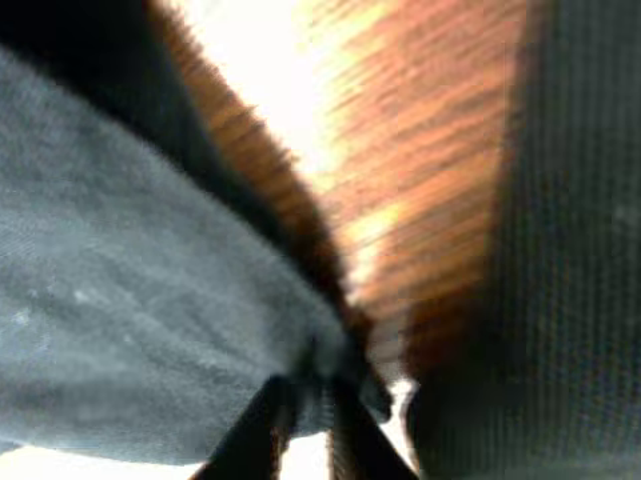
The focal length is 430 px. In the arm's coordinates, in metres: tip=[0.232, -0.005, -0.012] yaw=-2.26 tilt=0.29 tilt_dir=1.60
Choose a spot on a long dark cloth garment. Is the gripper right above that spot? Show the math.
Long dark cloth garment: pixel (88, 268)
Where the gripper would land: (307, 397)
Offset right in the picture ~ -0.040 m
Offset up in the picture ~ 0.032 m
Picture right, in the arm's axes = (cos(yaw), sin(yaw)) = (cos(-2.26), sin(-2.26)) = (-0.636, -0.772)
Picture up, in the arm's axes = (-sin(yaw), cos(yaw)) = (0.772, -0.636)
Move = offset right * picture right + offset up * picture up = -0.040 * (-0.636, -0.772) + 0.032 * (0.772, -0.636) = (0.050, 0.011) m
Goal = tip + move = (0.232, -0.005) + (0.050, 0.011) = (0.282, 0.006) m
Distance to move = sqrt(0.050**2 + 0.011**2) = 0.051 m
Lined up (within 0.02 m)? 0.051 >= 0.02, so no
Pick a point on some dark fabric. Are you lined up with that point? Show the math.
Dark fabric: pixel (620, 311)
Where the gripper would land: (307, 397)
Offset right in the picture ~ 0.045 m
Offset up in the picture ~ 0.043 m
Picture right, in the arm's axes = (cos(yaw), sin(yaw)) = (cos(-2.26), sin(-2.26)) = (-0.636, -0.772)
Picture up, in the arm's axes = (-sin(yaw), cos(yaw)) = (0.772, -0.636)
Move = offset right * picture right + offset up * picture up = 0.045 * (-0.636, -0.772) + 0.043 * (0.772, -0.636) = (0.005, -0.062) m
Goal = tip + move = (0.232, -0.005) + (0.005, -0.062) = (0.237, -0.067) m
Distance to move = sqrt(0.005**2 + (-0.062)**2) = 0.062 m
Lined up (within 0.02 m)? 0.062 >= 0.02, so no
